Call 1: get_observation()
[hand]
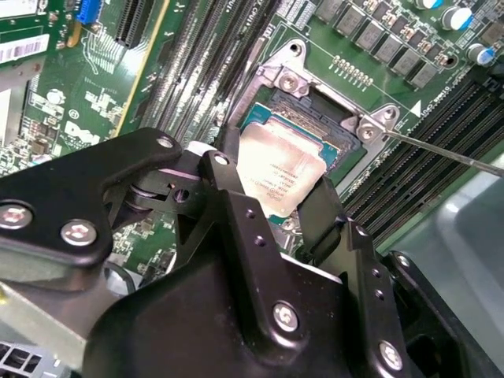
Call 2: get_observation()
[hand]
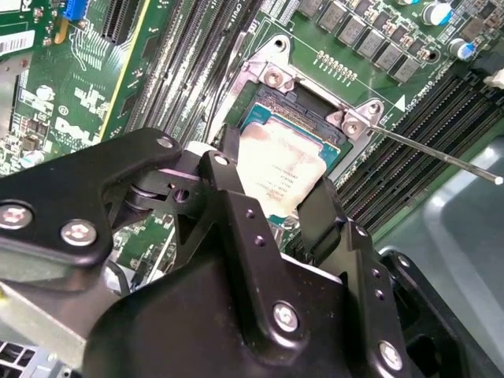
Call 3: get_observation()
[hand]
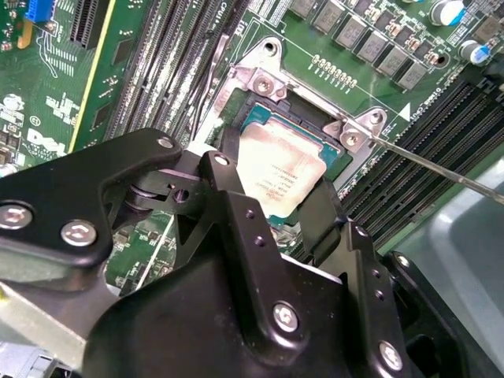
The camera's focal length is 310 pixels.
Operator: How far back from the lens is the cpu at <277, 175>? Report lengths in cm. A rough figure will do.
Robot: 15 centimeters
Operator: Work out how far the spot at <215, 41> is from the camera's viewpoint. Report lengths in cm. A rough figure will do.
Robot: 13 centimeters
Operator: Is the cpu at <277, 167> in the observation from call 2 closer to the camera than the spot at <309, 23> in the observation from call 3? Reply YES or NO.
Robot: NO
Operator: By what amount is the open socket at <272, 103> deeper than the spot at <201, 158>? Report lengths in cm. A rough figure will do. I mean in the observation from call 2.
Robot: 4 centimeters
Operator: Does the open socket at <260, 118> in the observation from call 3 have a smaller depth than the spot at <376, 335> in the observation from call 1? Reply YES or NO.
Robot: NO
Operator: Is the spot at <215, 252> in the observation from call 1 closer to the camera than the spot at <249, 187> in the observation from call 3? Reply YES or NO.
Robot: YES
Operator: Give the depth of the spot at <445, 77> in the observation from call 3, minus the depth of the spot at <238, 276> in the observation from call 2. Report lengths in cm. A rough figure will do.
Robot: 6 centimeters
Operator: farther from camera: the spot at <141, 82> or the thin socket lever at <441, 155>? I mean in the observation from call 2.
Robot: The spot at <141, 82>
